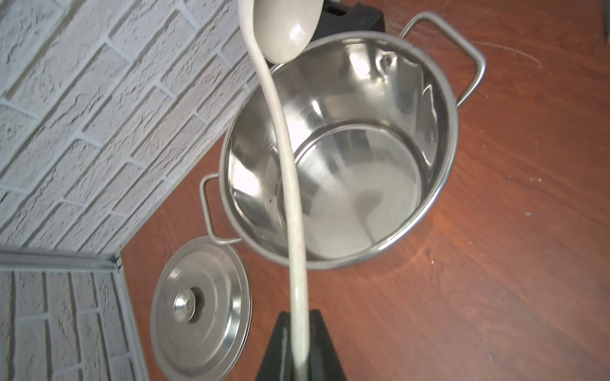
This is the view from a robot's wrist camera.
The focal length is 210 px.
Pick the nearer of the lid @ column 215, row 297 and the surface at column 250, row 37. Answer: The surface at column 250, row 37.
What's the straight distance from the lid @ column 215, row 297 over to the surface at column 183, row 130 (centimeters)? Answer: 37 centimeters.
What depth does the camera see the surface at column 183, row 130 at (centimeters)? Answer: 52 centimeters.
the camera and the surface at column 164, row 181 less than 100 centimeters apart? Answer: Yes.
